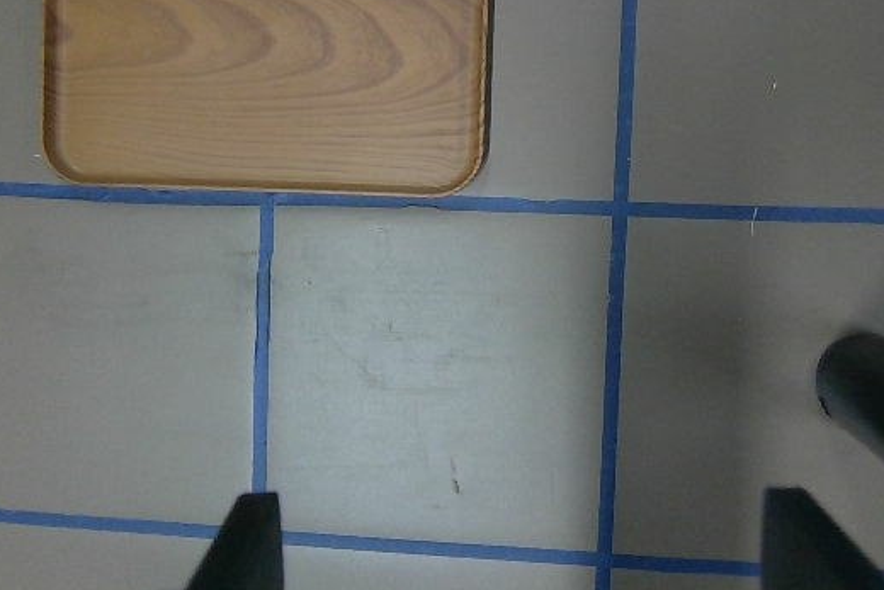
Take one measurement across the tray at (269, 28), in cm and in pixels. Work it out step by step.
Actual size ≈ 31.1 cm
Edge pixels: (43, 28), (488, 28)
Size in the image = 488 − 43 = 445 px
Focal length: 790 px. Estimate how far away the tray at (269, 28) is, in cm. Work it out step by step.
Depth = focal length × actual size ÷ size in the image = 790 × 31.1 ÷ 445 = 55.2 cm
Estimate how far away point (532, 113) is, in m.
0.526
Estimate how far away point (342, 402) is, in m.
0.546
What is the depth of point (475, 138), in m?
0.528
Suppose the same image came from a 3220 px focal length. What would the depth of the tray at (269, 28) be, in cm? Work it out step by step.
Depth = focal length × actual size ÷ size in the image = 3220 × 31.1 ÷ 445 = 225.0 cm
